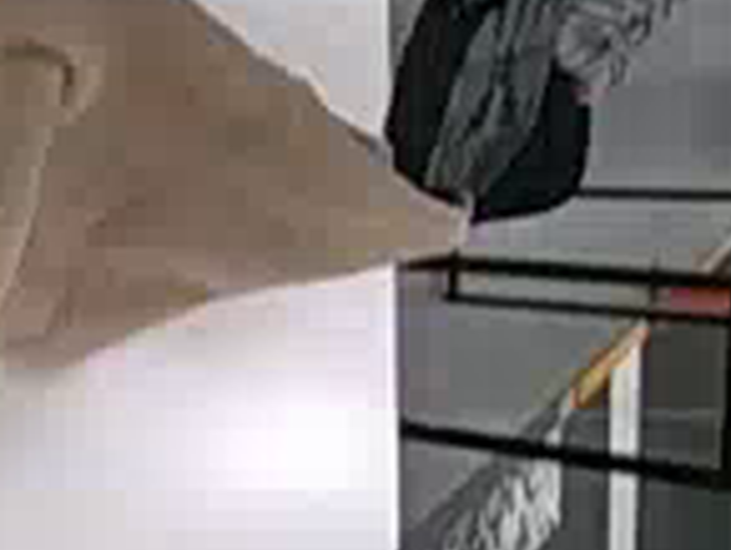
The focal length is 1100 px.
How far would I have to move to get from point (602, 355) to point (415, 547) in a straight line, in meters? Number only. 2.026
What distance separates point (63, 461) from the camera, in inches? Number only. 19.6
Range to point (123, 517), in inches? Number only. 21.3
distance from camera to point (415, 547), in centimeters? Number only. 317.9
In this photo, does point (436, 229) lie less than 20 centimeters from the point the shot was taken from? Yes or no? No.
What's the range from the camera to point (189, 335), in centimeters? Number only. 59.0
